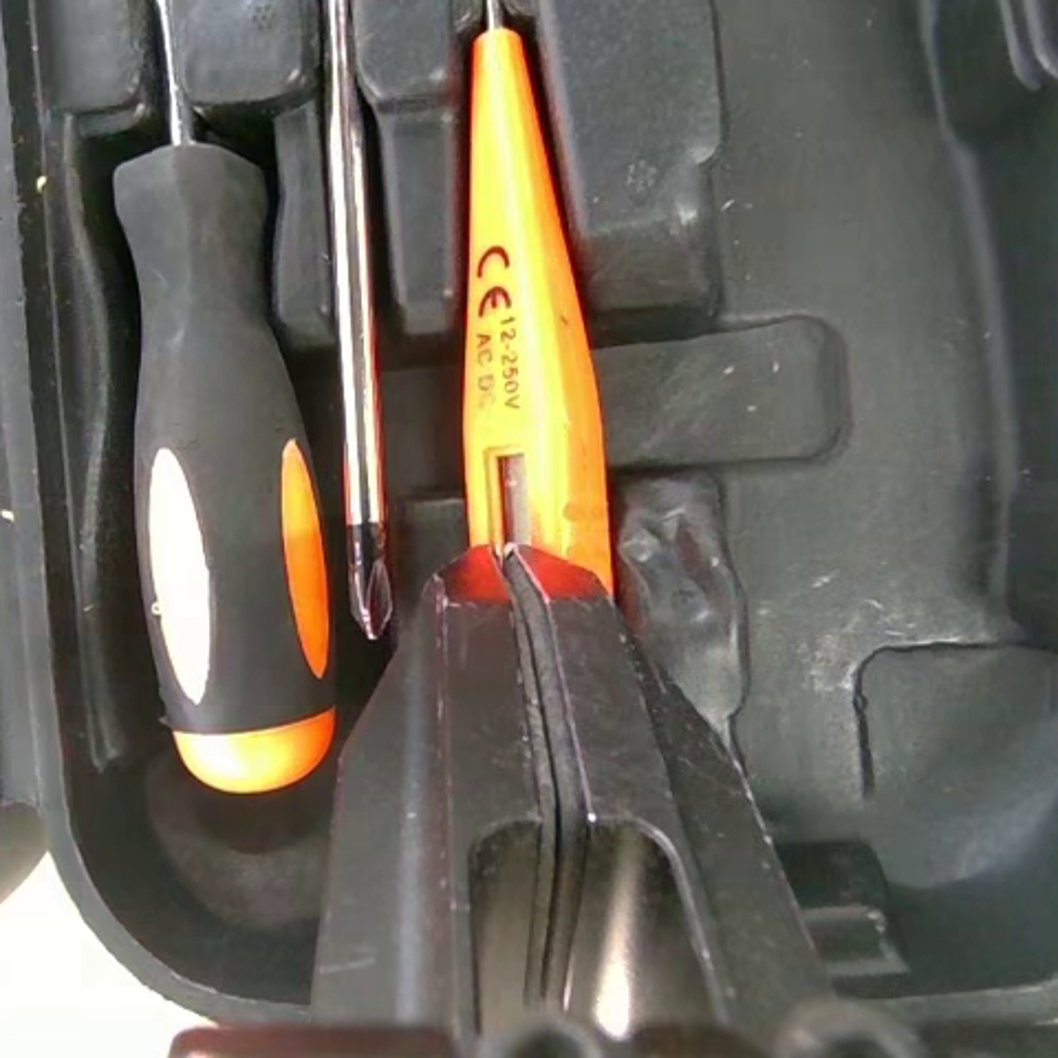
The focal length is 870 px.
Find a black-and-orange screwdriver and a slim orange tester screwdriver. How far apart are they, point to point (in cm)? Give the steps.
Black-and-orange screwdriver: at (219, 583), depth ~ 10.7 cm
Slim orange tester screwdriver: at (527, 355), depth ~ 10.2 cm
Gap in the image plane ~ 4.6 cm
Depth gap = 10.7 - 10.2 = 0.5 cm
Distance = sqrt(gap in the image plane**2 + depth gap**2) = sqrt(4.6**2 + 0.5**2) = 4.6 cm
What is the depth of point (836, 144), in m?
0.114
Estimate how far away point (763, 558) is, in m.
0.117
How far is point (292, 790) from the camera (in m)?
0.127
